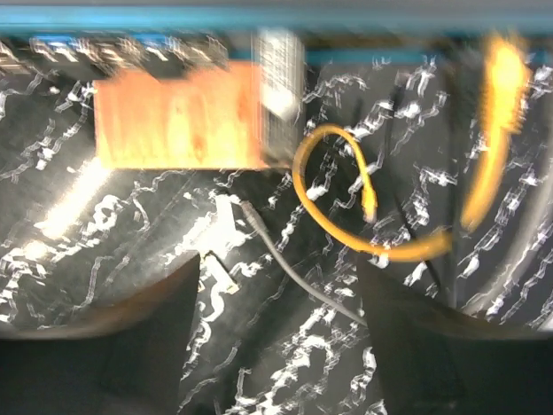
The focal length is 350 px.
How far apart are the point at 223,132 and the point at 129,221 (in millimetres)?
156

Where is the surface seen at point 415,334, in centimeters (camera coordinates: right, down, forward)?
(2.6, 2.4, 6.5)

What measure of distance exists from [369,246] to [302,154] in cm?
26.0

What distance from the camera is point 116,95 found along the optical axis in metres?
0.39

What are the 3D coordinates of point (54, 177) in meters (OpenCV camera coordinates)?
(-0.259, -0.035, 0.406)

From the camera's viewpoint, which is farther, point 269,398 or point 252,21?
point 269,398

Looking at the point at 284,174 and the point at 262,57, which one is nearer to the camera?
the point at 262,57

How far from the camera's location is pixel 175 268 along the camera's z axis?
16.94 inches

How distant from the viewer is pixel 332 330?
459mm

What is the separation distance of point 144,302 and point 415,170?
1.381 ft

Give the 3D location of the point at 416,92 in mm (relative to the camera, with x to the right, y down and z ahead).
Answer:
(177, -145, 434)

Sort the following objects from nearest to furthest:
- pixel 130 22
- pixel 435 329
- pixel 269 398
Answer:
pixel 435 329 < pixel 130 22 < pixel 269 398

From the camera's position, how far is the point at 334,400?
1.546ft

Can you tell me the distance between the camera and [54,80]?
15.52 inches

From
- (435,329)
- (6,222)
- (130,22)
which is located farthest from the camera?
(6,222)

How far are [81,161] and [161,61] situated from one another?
0.35m

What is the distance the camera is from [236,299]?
17.41 inches

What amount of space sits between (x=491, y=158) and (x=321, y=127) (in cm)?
30.9

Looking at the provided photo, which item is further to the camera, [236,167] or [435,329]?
[236,167]

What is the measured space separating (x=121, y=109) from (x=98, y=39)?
31.4 centimetres

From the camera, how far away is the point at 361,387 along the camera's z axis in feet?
0.36

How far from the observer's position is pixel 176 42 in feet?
0.36

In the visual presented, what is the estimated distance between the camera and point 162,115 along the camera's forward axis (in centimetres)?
39.7
